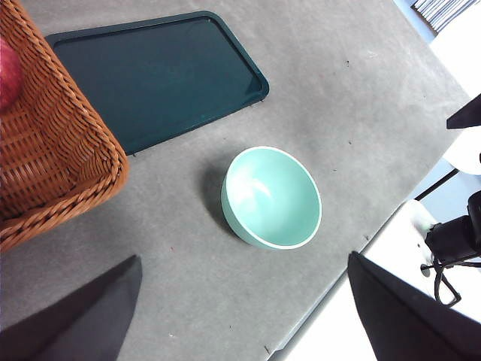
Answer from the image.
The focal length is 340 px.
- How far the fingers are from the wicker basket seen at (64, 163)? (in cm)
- 27.2 cm.
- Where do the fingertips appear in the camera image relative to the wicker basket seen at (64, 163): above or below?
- Below.
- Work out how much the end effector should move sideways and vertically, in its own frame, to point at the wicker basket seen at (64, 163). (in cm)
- Left 17.4 cm and down 2.8 cm.
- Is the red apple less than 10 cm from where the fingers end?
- No.
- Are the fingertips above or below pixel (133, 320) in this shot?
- Above.
